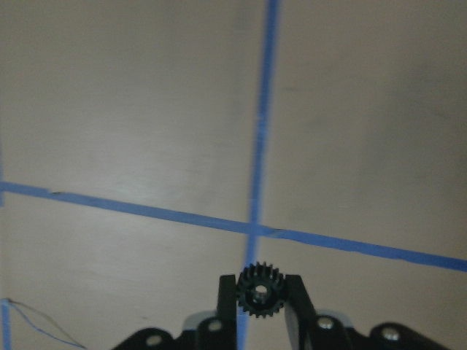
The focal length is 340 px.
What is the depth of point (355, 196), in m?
0.266
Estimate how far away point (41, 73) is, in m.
0.287
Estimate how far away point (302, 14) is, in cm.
24.6
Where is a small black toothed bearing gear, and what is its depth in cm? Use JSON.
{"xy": [255, 280], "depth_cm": 14.4}
